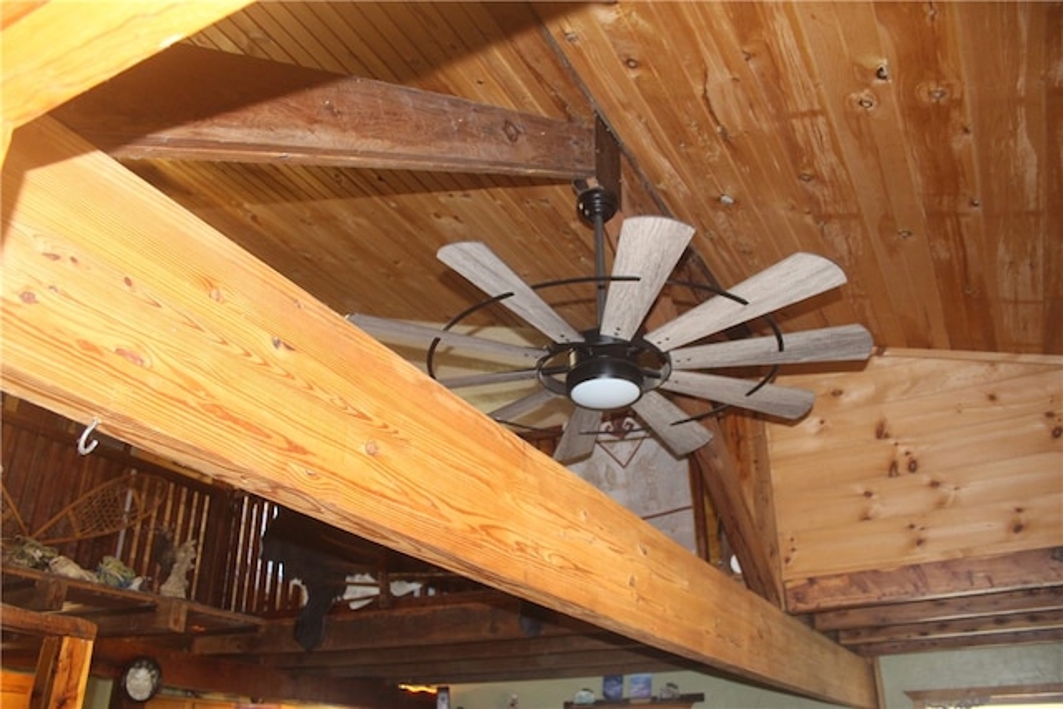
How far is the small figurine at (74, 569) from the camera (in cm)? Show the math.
Endpoints: (48, 563), (95, 574)
Real size ≈ 24.6 cm
Apparent size = √((95 - 48)² + (574 - 563)²) = 48 px
Focal length ≈ 910 px
Distance from the camera = focal length · real size / apparent size = 910 · 24.6 / 48 = 466.4 cm
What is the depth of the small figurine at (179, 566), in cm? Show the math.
Endpoints: (188, 540), (174, 598)
Real size ≈ 37.6 cm
Apparent size = √((188 - 174)² + (598 - 540)²) = 60 px
Distance from the camera = focal length · real size / apparent size = 910 · 37.6 / 60 = 570.3 cm
